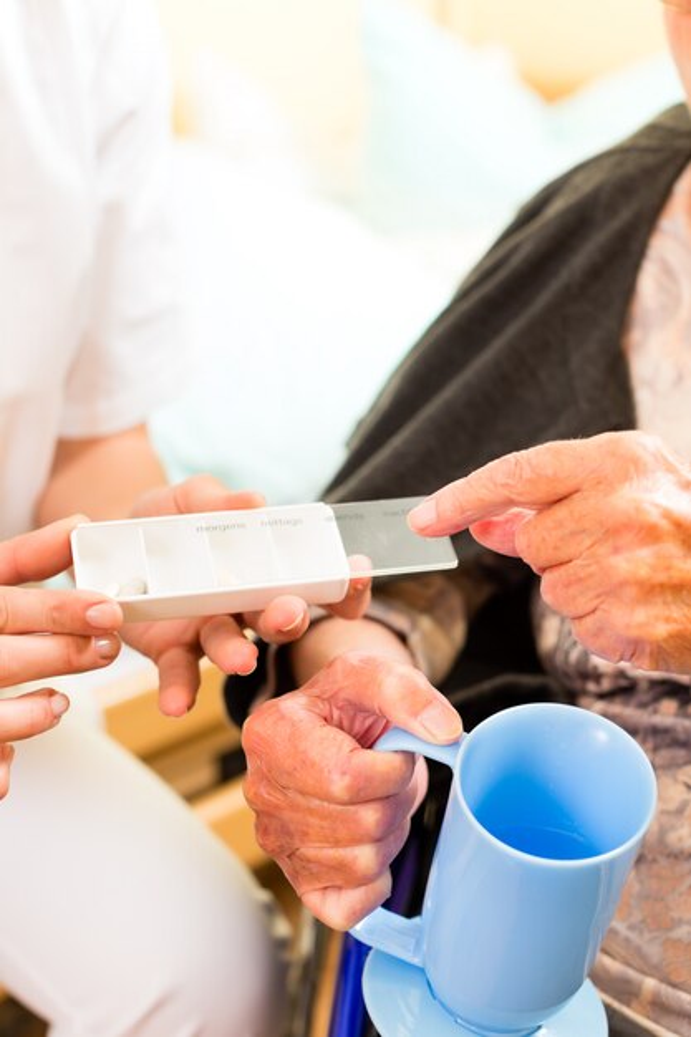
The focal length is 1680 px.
How broad is the mug handle at (x=381, y=918)?
Answer:
1.8 cm.
wondering how long the white pill organizer box at (x=251, y=557) is
Answer:
15.6 cm.
What's farther from the viewpoint: the mug handle at (x=381, y=918) or the blue ceramic mug at (x=522, y=862)?
Answer:
The mug handle.
How wide does the hand have to open to take the white pill organizer box at (x=251, y=557)?
Answer:
4.0 cm.
